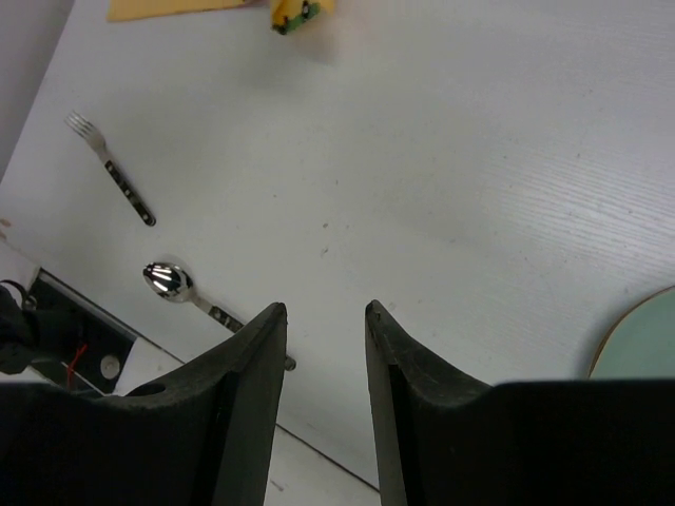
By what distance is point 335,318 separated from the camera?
415 mm

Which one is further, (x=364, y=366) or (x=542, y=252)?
(x=364, y=366)

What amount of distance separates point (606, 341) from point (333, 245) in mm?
252

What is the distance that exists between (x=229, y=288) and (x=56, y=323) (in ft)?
0.757

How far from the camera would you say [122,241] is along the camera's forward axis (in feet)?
1.718

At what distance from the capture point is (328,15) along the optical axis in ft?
1.510

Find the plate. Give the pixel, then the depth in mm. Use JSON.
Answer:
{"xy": [643, 337], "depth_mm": 321}

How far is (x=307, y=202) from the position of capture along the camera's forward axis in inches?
17.37

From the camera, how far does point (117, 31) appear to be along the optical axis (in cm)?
57.5

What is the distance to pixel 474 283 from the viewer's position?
37.5 centimetres

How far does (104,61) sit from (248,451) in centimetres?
65.8

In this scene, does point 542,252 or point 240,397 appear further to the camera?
point 542,252

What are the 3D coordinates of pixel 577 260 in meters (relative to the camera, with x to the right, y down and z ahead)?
(0.200, 0.004, 0.348)

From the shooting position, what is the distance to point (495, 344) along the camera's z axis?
1.189ft

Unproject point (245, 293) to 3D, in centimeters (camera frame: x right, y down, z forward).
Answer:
(-10.3, 4.1, 45.4)

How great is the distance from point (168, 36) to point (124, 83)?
0.285 feet

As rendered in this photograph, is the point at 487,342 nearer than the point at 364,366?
Yes

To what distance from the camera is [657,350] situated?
12.49 inches
